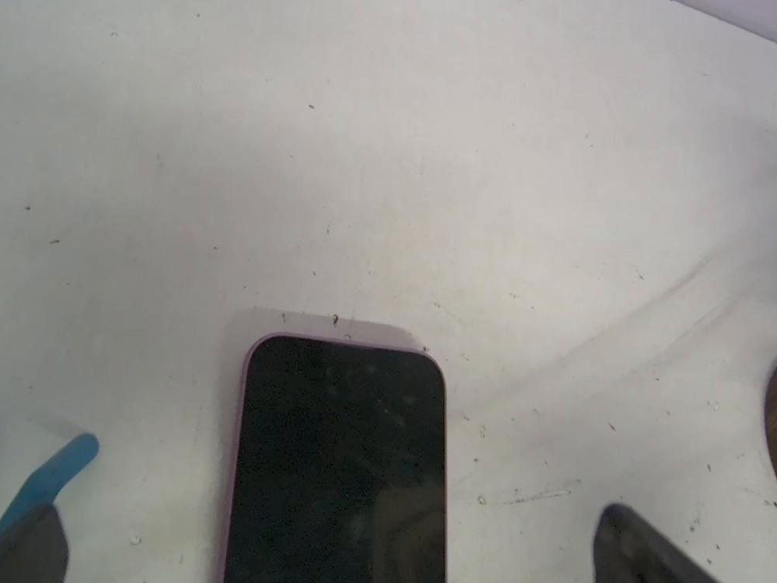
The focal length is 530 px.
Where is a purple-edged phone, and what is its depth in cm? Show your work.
Location: (335, 563)
Endpoints: (228, 523), (445, 523)
Apparent size = 445 - 228 = 217 px
Actual size ≈ 6.9 cm
Depth = focal length × actual size / apparent size = 530 × 6.9 / 217 = 16.9 cm
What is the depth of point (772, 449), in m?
0.23
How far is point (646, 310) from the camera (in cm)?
23.9
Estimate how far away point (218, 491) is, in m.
0.16
